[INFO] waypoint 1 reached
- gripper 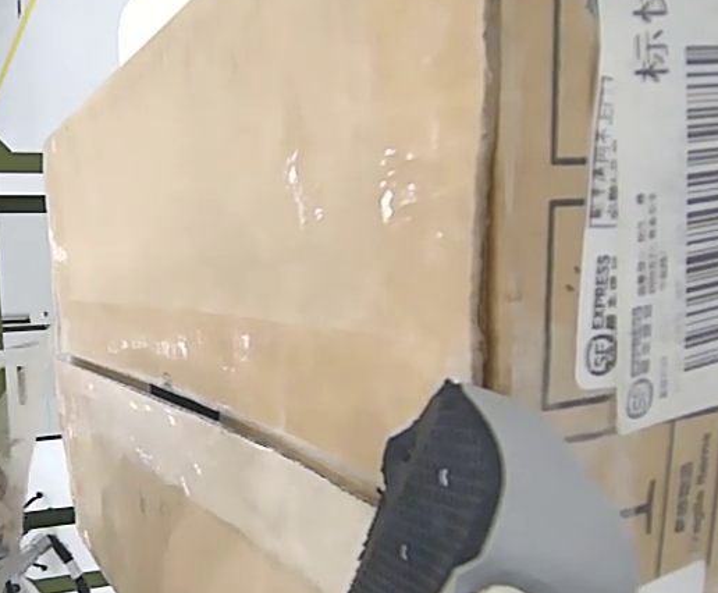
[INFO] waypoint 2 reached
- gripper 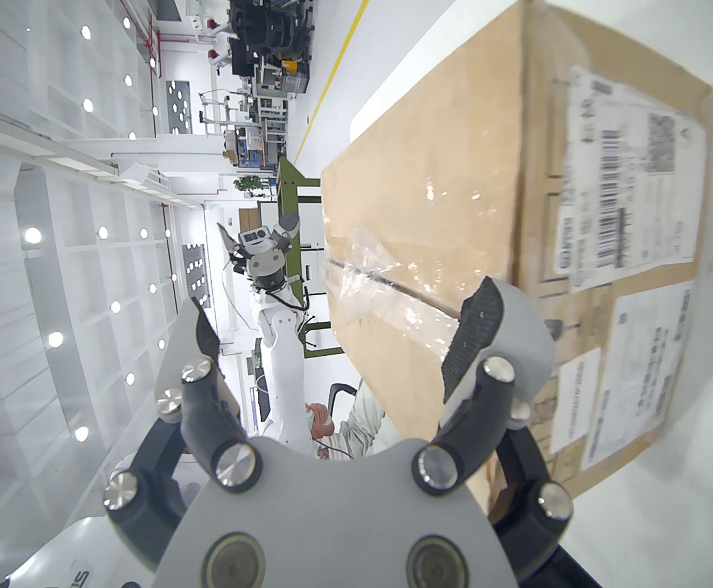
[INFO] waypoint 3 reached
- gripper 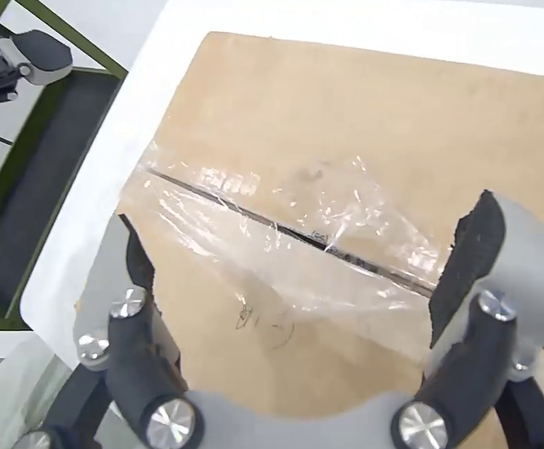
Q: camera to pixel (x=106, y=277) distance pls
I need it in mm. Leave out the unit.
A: 97
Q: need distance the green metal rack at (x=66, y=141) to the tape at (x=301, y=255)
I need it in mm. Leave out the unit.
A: 914
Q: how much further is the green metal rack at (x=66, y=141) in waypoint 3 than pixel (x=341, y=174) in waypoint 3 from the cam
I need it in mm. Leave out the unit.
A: 701
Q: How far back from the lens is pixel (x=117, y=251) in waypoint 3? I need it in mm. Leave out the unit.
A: 102
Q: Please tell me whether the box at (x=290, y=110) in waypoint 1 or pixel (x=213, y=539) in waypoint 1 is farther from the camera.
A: pixel (x=213, y=539) in waypoint 1
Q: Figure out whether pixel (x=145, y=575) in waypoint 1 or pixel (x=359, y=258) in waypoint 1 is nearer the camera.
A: pixel (x=359, y=258) in waypoint 1
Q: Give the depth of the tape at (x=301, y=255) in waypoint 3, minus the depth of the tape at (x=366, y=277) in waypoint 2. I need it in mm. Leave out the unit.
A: -46
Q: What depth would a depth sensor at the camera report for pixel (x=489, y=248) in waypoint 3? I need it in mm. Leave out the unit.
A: 77
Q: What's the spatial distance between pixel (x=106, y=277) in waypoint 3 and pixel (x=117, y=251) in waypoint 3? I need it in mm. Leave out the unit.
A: 9
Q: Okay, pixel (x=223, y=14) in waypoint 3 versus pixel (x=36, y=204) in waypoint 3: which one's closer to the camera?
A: pixel (x=223, y=14) in waypoint 3
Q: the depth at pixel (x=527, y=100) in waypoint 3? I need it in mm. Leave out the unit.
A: 142
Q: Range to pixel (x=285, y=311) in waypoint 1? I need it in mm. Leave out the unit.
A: 151
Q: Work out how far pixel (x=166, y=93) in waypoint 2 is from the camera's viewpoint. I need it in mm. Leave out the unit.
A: 5356
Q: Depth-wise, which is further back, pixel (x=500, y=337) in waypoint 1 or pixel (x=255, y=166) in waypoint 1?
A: pixel (x=255, y=166) in waypoint 1
